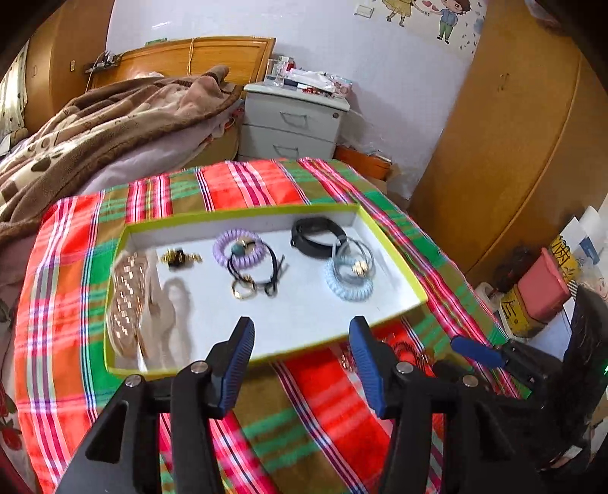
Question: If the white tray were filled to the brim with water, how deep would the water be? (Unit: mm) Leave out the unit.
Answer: 30

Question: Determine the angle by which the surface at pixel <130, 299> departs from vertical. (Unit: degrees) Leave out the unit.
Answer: 88

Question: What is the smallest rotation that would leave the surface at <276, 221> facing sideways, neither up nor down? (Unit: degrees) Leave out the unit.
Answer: 16

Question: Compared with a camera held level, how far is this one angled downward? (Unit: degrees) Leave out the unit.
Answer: 44

